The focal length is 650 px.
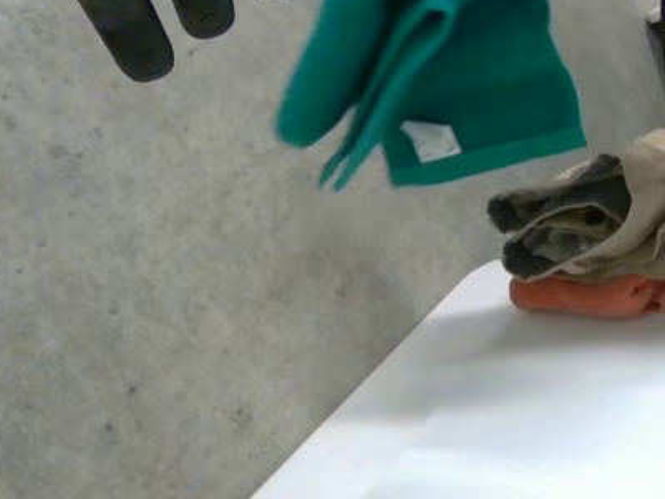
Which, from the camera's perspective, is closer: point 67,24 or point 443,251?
point 67,24

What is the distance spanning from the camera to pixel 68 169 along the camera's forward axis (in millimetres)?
661

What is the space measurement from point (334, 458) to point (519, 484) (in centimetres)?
25.4

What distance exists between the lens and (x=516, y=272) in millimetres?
621

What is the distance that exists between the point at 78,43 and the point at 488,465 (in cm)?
56.9

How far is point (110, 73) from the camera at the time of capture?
703 millimetres

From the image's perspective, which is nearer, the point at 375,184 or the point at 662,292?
the point at 662,292

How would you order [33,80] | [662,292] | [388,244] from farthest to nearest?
1. [388,244]
2. [33,80]
3. [662,292]

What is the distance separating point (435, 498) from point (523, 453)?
3.06 inches

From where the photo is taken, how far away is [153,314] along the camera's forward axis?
684mm

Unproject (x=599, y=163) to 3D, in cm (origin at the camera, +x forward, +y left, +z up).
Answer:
(50.9, -21.7, 7.0)

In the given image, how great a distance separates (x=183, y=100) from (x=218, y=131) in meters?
0.052

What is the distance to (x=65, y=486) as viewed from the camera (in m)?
0.611

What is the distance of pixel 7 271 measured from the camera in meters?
0.614

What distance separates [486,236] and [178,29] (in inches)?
21.56

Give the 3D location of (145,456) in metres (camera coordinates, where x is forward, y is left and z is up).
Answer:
(0.655, 0.179, -0.199)

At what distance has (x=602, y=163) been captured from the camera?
1.659 feet

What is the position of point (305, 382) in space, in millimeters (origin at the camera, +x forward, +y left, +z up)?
(776, 29, -155)

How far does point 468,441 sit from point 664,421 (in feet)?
0.559

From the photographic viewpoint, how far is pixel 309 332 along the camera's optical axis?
79.1 centimetres

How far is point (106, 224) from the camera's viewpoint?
67.2 centimetres

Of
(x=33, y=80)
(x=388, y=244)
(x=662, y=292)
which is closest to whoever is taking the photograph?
(x=662, y=292)

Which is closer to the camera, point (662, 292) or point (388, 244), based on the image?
point (662, 292)
